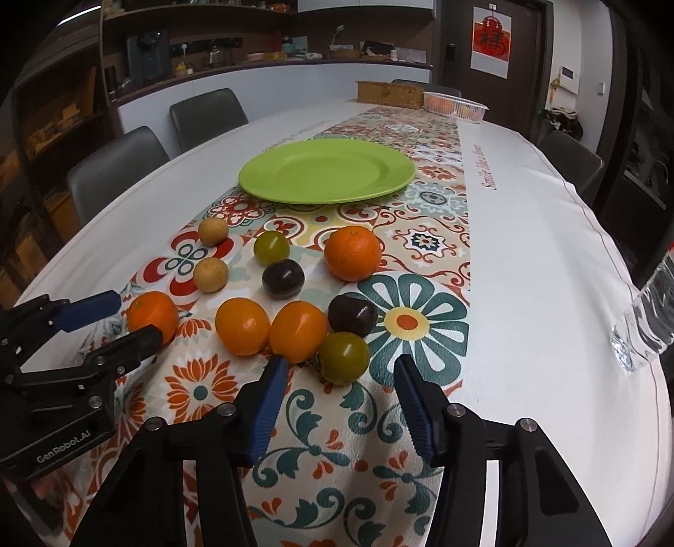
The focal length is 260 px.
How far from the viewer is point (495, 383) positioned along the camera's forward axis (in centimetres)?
13.1

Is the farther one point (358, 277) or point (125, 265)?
point (125, 265)

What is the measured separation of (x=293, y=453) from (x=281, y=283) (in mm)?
103

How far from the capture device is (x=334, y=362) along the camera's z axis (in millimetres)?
125

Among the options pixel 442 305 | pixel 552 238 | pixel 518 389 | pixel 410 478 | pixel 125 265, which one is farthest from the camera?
pixel 552 238

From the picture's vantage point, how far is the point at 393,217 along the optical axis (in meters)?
0.245

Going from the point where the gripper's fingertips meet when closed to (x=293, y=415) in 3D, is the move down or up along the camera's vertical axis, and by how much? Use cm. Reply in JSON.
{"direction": "down", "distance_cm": 3.0}

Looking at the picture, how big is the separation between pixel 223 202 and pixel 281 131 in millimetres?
342

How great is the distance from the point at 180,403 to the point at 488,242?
11.26 inches

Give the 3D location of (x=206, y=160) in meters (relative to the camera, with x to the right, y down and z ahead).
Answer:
(-0.259, -0.249, 0.406)

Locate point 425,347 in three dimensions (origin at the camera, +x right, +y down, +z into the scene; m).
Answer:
(0.052, 0.035, 0.151)

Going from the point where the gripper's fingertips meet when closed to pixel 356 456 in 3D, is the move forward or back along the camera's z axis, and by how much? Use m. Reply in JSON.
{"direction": "back", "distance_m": 0.020}

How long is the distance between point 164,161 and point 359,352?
0.953m

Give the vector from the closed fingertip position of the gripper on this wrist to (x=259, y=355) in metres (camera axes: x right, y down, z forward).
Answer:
(-0.050, 0.003, 0.019)

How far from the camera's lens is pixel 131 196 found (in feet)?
1.128

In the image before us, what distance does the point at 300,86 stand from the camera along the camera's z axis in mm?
1439

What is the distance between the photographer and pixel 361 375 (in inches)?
5.12

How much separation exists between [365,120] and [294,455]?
709 millimetres

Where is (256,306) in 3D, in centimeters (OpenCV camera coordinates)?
(-4.8, 1.0, 14.2)

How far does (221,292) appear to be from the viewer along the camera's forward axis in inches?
7.17

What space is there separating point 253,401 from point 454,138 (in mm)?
650

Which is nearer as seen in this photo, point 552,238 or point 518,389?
point 518,389

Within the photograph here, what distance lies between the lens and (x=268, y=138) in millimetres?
473

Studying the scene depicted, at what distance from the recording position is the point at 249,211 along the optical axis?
0.846ft

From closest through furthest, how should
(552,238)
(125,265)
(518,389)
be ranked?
1. (518,389)
2. (125,265)
3. (552,238)

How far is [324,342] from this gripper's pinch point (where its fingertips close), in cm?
1.4

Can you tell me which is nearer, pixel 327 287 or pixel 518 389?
pixel 518 389
